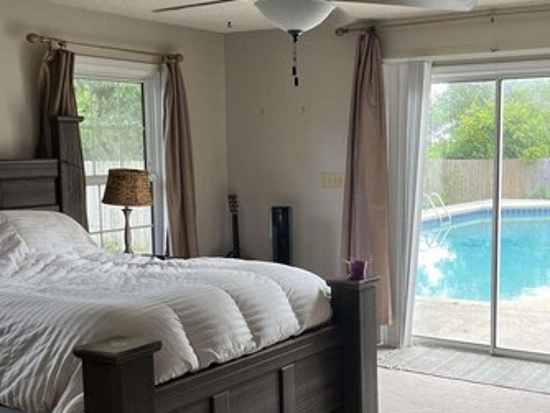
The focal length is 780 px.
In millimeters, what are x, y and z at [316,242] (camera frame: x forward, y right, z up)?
(6118, 331, -284)

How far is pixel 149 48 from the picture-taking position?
5.81 metres

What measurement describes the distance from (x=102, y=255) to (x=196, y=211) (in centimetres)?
194

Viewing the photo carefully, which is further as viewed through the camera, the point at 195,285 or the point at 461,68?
the point at 461,68

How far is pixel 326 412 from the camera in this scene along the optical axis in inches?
146

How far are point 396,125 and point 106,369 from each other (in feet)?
11.7

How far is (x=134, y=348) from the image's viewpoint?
2579 mm

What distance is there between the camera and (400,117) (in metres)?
5.61

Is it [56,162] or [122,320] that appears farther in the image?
[56,162]

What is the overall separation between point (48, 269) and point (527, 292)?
319cm

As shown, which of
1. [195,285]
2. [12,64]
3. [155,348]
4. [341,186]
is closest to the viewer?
[155,348]

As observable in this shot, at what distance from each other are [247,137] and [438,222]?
5.67 ft

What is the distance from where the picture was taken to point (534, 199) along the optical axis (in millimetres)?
5227

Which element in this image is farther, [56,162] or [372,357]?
[56,162]

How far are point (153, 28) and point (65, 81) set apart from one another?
40.8 inches

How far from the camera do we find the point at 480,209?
17.9 feet

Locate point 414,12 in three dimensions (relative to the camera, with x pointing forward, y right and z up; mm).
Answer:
(5330, 950, 1321)

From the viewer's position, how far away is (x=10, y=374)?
9.53 ft

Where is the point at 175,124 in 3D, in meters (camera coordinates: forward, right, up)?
(5.86, -0.72, 0.60)

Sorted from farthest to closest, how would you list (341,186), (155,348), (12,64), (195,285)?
(341,186) → (12,64) → (195,285) → (155,348)

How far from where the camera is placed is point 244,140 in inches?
253

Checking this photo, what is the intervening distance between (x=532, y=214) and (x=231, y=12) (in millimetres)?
2458

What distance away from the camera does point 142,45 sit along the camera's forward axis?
5773 mm
